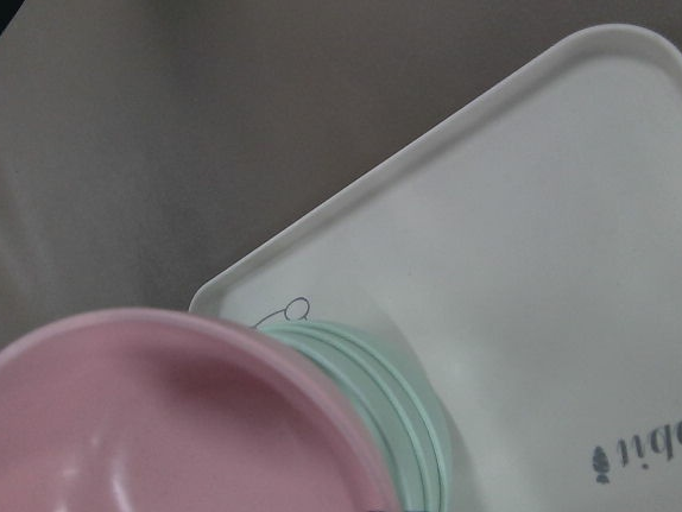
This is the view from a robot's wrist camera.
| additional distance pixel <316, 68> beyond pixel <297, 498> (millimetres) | 106 |
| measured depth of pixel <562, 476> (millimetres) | 256 |
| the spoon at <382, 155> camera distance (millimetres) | Not in view. |
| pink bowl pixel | <149, 437> |
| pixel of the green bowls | <410, 425> |
